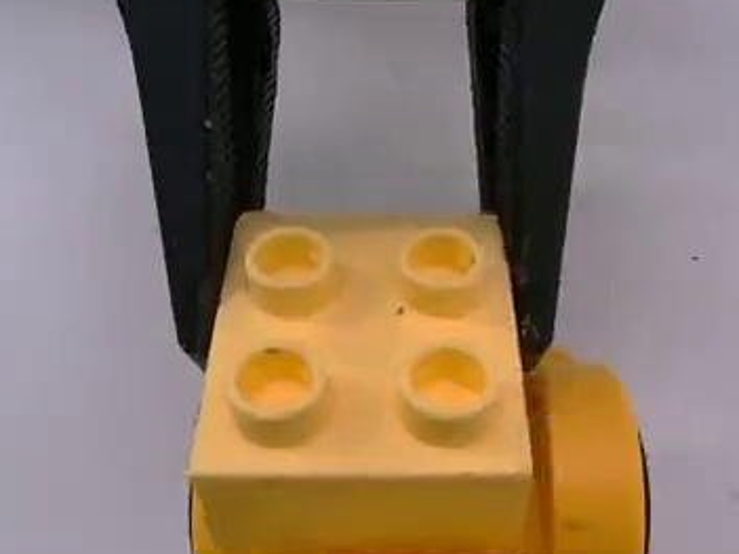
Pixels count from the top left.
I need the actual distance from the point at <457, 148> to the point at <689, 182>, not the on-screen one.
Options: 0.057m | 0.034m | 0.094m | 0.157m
0.057m
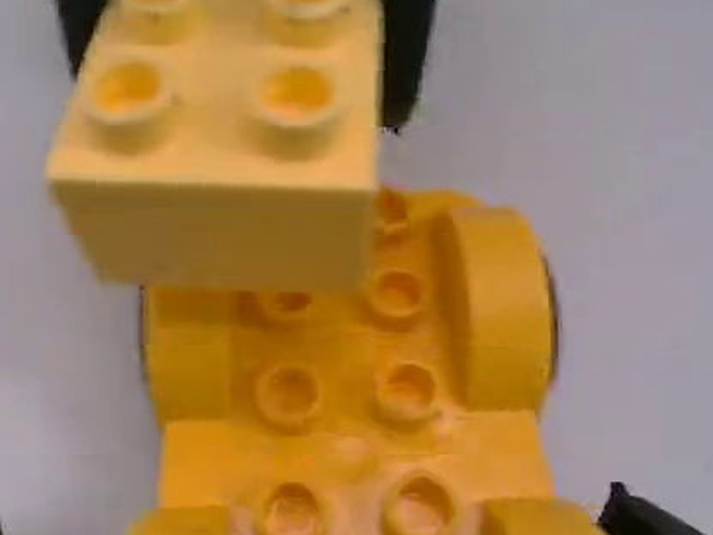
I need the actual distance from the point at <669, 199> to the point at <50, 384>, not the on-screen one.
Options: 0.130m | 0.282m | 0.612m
0.130m
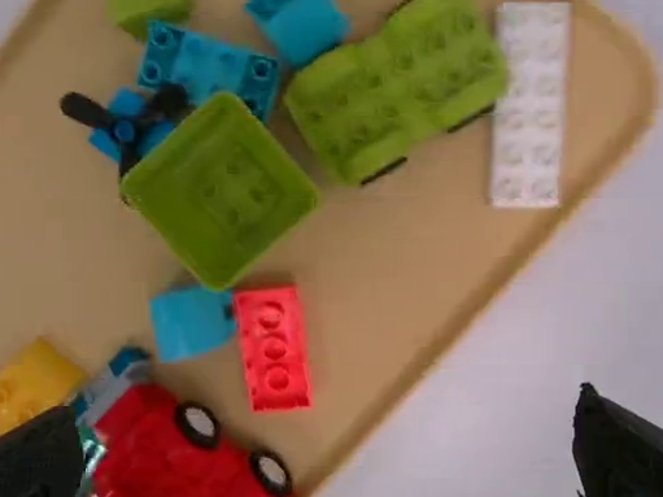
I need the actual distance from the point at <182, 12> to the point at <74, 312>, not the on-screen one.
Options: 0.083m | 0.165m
0.165m
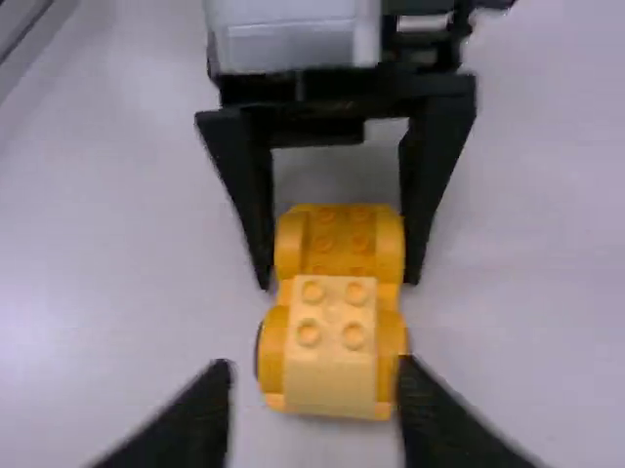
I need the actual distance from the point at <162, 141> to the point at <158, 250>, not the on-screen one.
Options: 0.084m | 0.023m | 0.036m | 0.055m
0.084m
